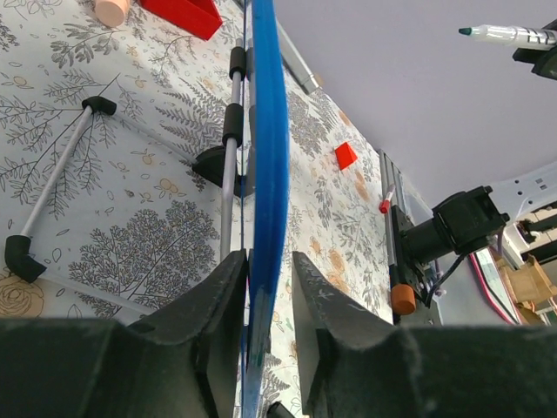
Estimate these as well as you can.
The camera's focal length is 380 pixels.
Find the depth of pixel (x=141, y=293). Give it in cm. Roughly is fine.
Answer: 23
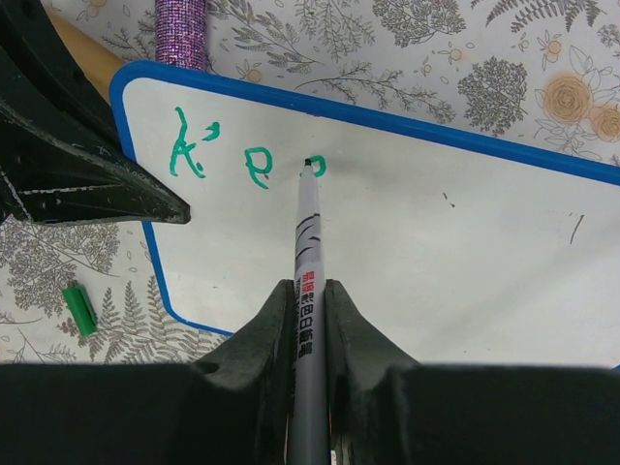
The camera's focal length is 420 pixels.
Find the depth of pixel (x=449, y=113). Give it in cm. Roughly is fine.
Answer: 34
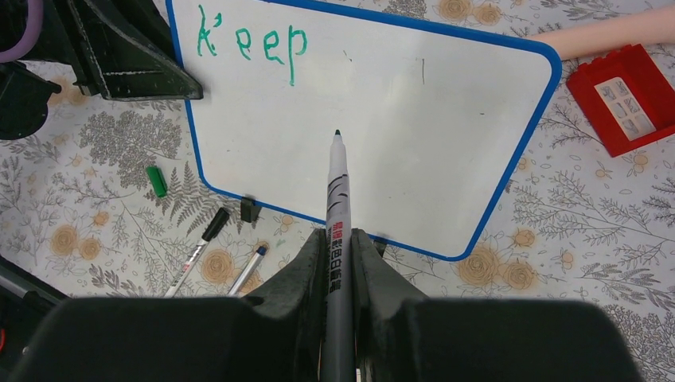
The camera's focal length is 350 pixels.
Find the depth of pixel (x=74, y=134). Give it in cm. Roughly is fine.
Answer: 47
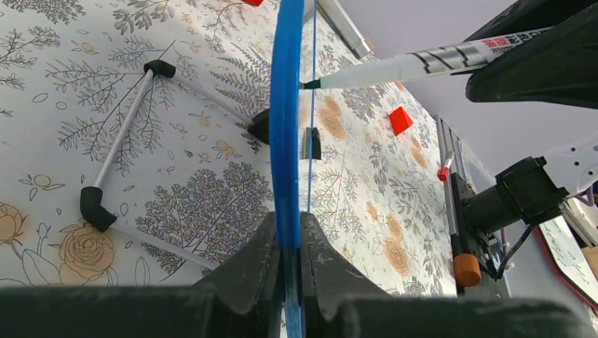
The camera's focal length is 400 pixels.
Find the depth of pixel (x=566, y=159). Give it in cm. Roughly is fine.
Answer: 51
